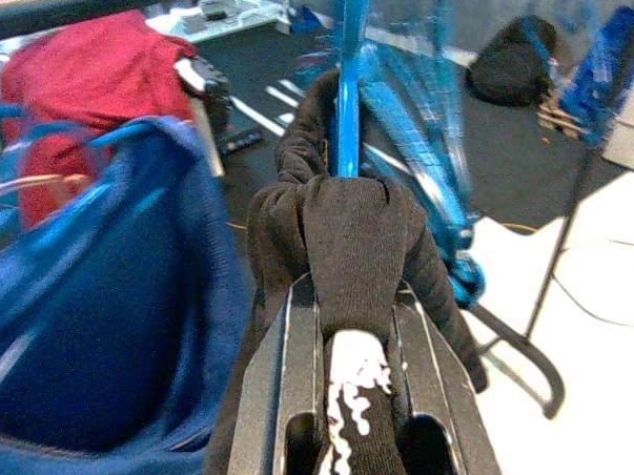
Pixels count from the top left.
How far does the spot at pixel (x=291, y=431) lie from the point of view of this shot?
Roughly 0.06 m.
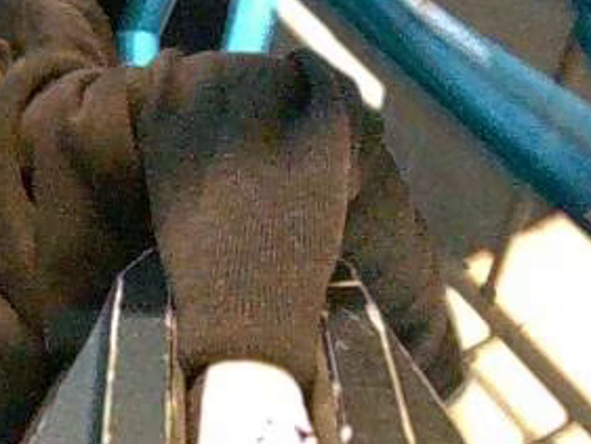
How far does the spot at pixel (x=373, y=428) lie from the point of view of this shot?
Roughly 0.07 m.
